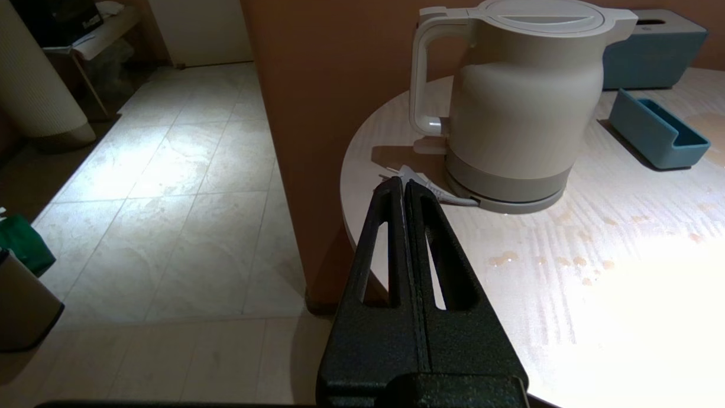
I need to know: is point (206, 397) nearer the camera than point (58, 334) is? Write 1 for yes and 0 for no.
1
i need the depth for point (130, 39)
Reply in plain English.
The distance from the camera to point (130, 39) is 2406 mm.
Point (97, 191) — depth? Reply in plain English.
Point (97, 191) appears at a camera distance of 1642 mm.
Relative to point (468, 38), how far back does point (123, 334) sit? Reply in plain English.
Taking point (468, 38) as the reference, point (123, 334) is farther away by 808 mm.
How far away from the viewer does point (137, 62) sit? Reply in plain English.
The distance from the camera to point (137, 62) is 2491 mm.
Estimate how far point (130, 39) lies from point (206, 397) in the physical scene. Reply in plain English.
Point (206, 397) and point (130, 39) are 2307 mm apart.
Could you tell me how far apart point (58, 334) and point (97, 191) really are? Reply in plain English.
The actual distance between point (58, 334) and point (97, 191) is close to 671 mm.
